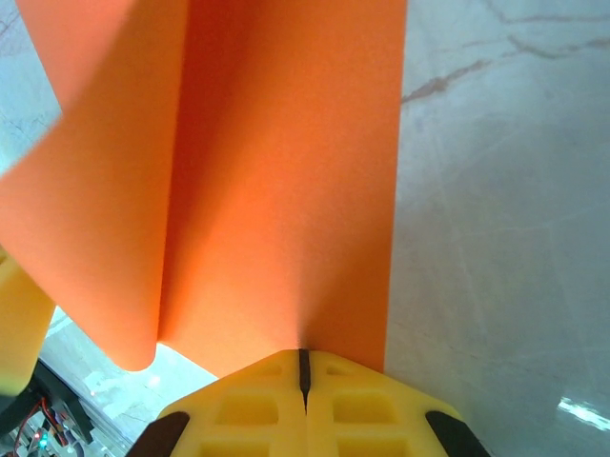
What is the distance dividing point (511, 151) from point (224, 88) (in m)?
0.05

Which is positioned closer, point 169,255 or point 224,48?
point 224,48

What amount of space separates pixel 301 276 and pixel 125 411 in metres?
0.23

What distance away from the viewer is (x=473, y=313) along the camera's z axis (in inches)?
2.37

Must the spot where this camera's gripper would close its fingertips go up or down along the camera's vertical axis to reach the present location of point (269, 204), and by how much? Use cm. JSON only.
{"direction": "up", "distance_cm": 4.0}

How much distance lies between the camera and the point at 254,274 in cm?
8.9

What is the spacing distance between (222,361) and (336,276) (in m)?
0.07

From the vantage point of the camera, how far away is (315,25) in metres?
0.05

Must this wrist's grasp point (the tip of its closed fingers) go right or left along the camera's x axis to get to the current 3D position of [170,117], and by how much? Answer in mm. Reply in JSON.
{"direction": "left", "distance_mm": 30}

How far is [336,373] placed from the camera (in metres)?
0.08

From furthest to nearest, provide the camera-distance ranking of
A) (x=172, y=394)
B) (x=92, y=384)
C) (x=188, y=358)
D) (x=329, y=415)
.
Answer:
1. (x=92, y=384)
2. (x=172, y=394)
3. (x=188, y=358)
4. (x=329, y=415)

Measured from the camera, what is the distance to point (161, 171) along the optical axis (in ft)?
0.29

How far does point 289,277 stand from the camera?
0.08 meters

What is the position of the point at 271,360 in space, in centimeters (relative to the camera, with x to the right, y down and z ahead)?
(-0.6, 2.9, 8.2)

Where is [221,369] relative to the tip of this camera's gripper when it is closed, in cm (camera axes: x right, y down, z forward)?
(-2.8, 1.1, 3.1)

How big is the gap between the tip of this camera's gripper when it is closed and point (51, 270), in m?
0.07

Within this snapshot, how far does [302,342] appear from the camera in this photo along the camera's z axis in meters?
0.09

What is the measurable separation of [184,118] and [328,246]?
0.04m

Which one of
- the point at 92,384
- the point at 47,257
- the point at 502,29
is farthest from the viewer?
the point at 92,384

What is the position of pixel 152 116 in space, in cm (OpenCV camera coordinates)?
(-3.2, -2.5, 8.1)

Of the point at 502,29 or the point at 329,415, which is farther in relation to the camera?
the point at 329,415

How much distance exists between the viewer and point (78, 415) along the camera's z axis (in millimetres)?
345

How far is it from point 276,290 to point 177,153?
0.04 meters

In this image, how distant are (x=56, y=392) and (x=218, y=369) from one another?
0.31 m

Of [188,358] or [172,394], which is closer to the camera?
[188,358]

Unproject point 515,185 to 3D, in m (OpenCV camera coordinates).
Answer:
(0.028, -0.006, 0.048)

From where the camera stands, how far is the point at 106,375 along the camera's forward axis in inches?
9.01
